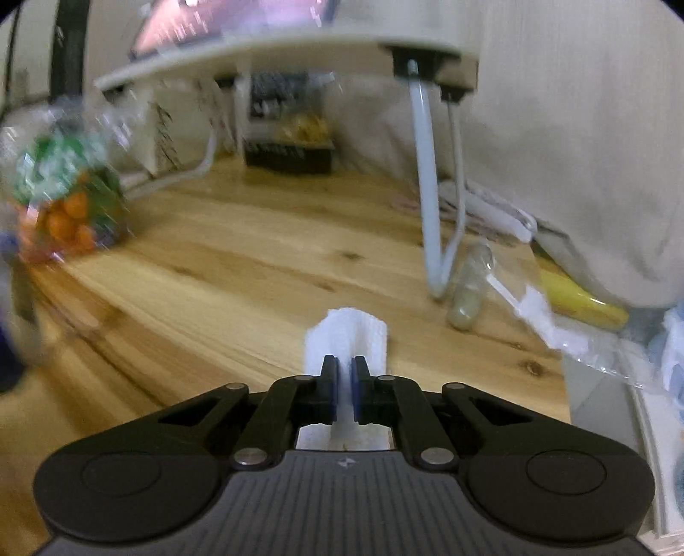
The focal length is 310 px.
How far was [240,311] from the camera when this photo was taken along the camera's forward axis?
234mm

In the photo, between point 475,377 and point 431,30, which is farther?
point 475,377

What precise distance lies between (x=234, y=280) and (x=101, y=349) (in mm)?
132

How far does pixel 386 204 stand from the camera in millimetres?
478

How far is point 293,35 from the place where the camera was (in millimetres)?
169

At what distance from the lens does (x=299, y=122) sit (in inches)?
21.69

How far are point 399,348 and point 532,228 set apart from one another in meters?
0.35

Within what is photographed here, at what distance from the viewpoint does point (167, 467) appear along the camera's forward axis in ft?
0.15

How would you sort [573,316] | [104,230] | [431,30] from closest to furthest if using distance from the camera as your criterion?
[431,30] < [104,230] < [573,316]

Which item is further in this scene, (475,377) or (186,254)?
(186,254)

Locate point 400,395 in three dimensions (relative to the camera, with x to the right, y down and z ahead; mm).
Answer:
(16, 29, 84)

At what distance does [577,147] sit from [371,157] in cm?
40.1

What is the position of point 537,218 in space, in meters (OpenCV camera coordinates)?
(0.337, -0.125, 0.471)

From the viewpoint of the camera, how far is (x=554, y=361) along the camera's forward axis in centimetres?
21.3

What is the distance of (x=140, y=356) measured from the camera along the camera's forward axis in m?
0.18

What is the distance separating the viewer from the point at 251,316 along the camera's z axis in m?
0.23

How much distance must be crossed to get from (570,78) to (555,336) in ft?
1.46

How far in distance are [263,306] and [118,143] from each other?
28.9 centimetres

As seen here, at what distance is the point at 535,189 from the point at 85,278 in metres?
0.65

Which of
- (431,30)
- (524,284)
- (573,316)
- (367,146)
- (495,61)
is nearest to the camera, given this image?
(431,30)

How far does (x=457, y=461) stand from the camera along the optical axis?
53 mm

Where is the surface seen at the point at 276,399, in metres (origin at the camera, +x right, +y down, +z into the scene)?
(-0.018, 0.029, 0.080)

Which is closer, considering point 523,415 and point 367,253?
point 523,415
